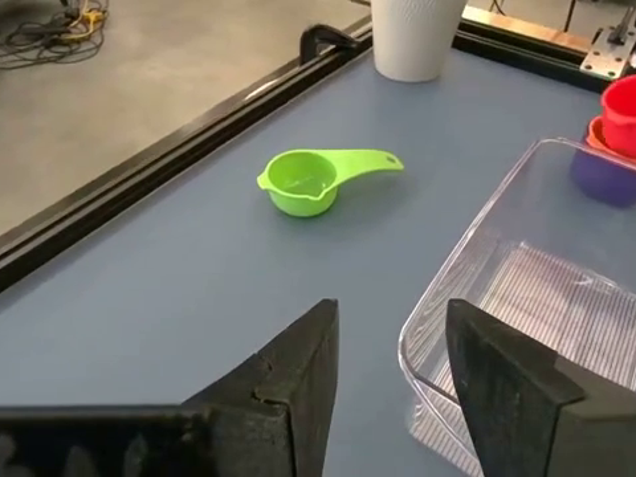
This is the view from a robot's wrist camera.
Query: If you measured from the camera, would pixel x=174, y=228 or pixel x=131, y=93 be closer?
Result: pixel x=174, y=228
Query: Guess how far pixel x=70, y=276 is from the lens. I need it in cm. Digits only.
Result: 35.4
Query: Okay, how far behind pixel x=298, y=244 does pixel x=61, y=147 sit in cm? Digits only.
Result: 157.5
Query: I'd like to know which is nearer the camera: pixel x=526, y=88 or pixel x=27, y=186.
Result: pixel x=526, y=88
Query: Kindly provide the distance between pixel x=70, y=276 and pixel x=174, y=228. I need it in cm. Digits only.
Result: 8.6
